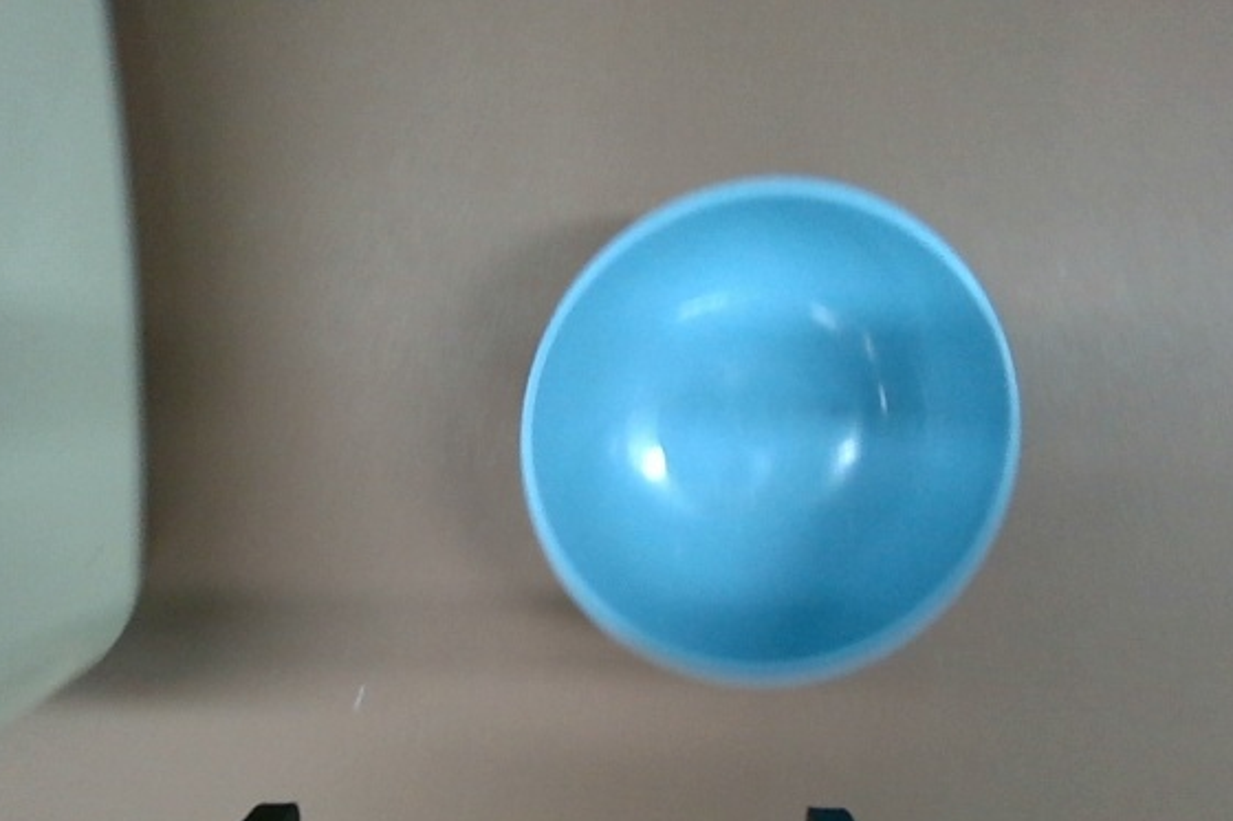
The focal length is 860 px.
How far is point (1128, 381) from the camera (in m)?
0.274
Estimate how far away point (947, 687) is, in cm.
29.4
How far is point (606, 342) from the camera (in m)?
0.242
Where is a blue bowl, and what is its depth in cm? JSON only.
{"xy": [771, 414], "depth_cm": 26.1}
